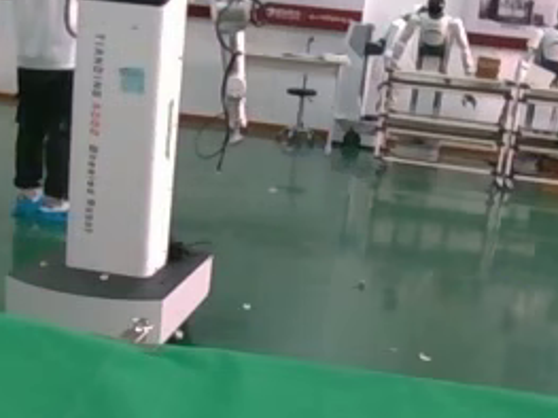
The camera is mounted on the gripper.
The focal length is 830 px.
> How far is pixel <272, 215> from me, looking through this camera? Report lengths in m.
4.87m
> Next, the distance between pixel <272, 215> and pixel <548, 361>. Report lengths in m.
2.02m
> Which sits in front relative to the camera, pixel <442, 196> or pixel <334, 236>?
Pixel <334, 236>
